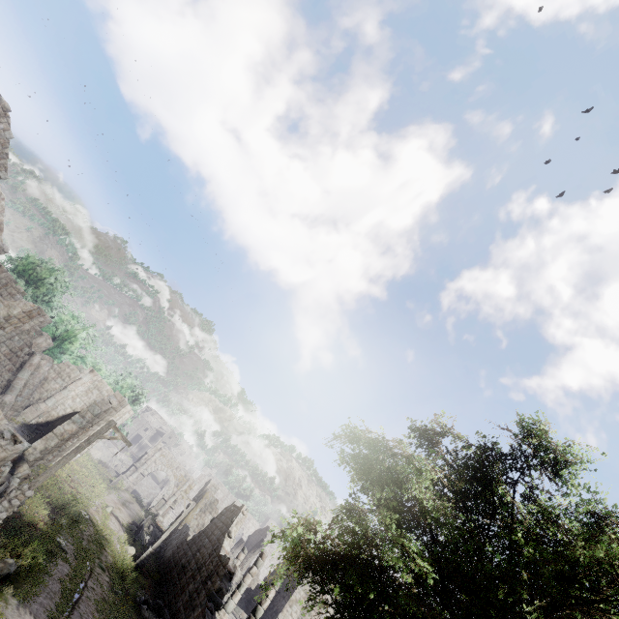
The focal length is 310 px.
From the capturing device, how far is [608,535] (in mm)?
7121

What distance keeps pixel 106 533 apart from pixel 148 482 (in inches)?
1415

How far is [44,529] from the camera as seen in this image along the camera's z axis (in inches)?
548

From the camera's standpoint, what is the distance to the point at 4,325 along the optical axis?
13.2 metres

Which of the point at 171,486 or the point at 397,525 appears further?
the point at 171,486

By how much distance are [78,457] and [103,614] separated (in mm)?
21684

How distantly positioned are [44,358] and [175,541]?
61.8ft

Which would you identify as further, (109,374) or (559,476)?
(109,374)

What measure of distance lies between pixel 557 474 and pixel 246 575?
65.5 feet

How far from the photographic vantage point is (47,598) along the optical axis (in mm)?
10680

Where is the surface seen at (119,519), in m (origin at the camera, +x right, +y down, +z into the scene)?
(-15.73, 17.41, 25.61)

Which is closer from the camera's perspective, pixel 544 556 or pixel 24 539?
pixel 544 556

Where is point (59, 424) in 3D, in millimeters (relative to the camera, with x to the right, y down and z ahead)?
(-16964, 7777, 21000)

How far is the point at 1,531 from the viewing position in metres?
11.5

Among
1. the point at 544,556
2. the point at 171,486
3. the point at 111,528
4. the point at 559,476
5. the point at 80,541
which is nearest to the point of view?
the point at 544,556

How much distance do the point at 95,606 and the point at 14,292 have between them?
78.7 ft

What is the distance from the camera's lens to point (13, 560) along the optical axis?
1017 cm

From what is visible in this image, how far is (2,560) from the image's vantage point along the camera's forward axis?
396 inches

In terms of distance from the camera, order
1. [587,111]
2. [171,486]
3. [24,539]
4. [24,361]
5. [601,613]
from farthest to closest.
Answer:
[587,111] > [171,486] > [24,361] > [24,539] > [601,613]

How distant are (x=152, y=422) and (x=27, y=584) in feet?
244

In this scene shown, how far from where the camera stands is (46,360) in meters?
24.6

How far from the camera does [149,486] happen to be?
50.3m

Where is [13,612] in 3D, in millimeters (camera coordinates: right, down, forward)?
(-8575, 8771, 8953)
